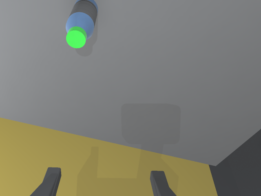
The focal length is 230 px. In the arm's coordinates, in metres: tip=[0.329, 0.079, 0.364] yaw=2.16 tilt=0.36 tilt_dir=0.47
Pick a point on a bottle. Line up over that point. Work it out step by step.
Bottle: at (81, 22)
Where the gripper would land: (118, 0)
Gap right in the image: about -0.054 m
Gap up in the image: about -0.002 m
Image right, in the arm's axes = (cos(yaw), sin(yaw)) = (cos(2.16), sin(2.16)) = (-0.556, 0.831)
Image up, in the arm's axes = (-sin(yaw), cos(yaw)) = (-0.831, -0.556)
Move = gap right * image right + gap up * image up = -0.054 * (-0.556, 0.831) + (-0.002) * (-0.831, -0.556) = (0.032, -0.044) m
Target = tip + move = (0.329, 0.079) + (0.032, -0.044) = (0.361, 0.035) m
Distance to move = sqrt(0.032^2 + (-0.044)^2) = 0.054 m
Lined up already (within 0.02 m)? 0.054 >= 0.02, so no
